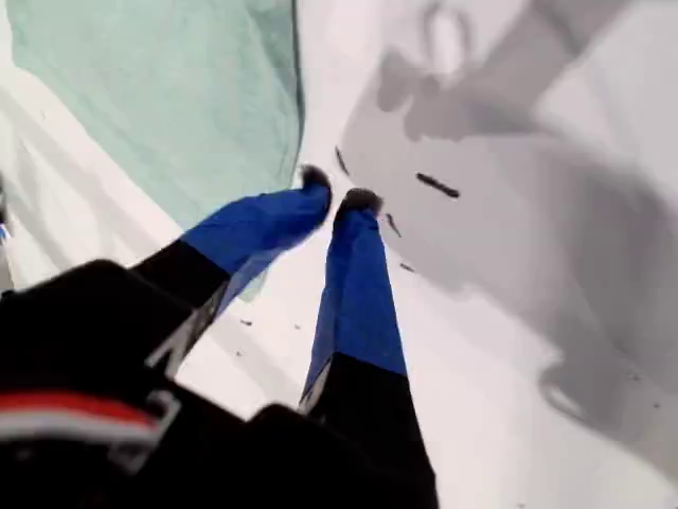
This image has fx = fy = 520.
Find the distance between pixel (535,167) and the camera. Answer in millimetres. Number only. 152
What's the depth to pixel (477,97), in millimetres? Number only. 155
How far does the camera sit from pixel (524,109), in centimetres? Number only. 14.7
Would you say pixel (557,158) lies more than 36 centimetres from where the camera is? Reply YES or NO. NO.
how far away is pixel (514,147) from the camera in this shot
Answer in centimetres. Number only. 15.4
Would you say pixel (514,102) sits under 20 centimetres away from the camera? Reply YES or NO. YES.
